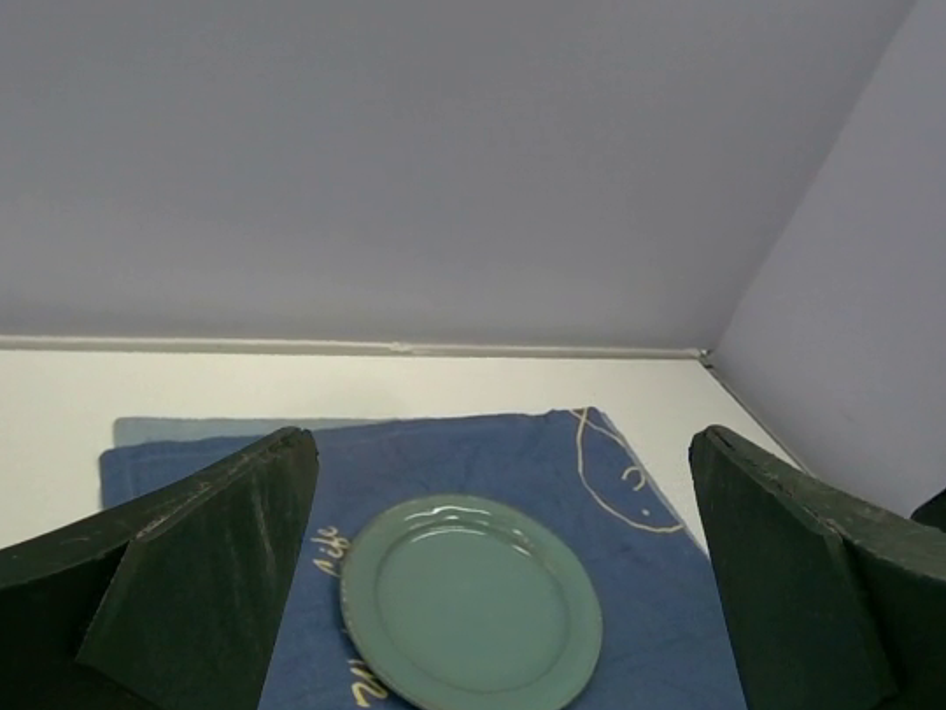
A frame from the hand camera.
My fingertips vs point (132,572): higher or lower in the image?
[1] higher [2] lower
1
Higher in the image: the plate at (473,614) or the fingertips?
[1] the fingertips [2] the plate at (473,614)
1
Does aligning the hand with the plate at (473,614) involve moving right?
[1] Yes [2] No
2
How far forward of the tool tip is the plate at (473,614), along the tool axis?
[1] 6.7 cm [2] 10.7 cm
2
